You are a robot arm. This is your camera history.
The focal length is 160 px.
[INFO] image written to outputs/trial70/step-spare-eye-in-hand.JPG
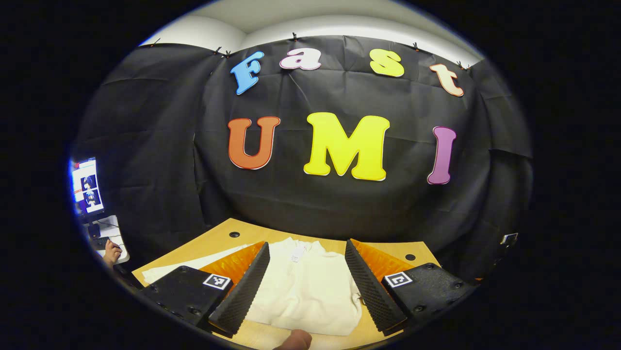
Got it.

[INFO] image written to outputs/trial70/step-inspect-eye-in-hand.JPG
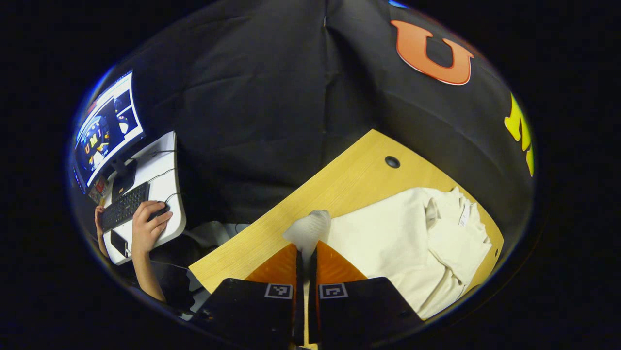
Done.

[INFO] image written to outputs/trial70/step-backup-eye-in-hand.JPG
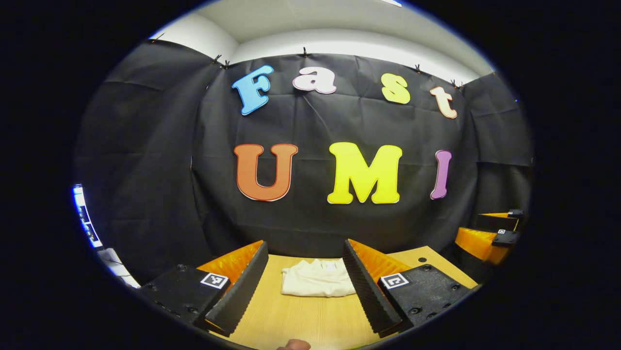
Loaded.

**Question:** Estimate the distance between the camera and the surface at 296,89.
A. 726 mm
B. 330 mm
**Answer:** A

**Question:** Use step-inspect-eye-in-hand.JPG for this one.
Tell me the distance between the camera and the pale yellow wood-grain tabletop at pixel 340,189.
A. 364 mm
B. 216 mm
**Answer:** A

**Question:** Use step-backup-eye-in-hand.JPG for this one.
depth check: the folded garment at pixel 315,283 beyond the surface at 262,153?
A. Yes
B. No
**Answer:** B

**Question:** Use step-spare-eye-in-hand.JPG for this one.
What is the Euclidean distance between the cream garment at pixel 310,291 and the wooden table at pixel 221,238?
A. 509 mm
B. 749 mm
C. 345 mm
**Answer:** A

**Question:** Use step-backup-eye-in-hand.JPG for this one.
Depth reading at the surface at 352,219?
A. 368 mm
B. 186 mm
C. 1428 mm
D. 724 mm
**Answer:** D

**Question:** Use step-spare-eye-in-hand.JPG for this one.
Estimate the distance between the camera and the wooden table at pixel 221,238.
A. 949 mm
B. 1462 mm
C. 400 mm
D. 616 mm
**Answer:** D

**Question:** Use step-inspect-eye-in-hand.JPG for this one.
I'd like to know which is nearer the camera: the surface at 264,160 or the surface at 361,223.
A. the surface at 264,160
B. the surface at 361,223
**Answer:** B

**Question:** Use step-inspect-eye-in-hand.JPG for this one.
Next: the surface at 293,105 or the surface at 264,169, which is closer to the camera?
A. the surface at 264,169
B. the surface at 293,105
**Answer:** B

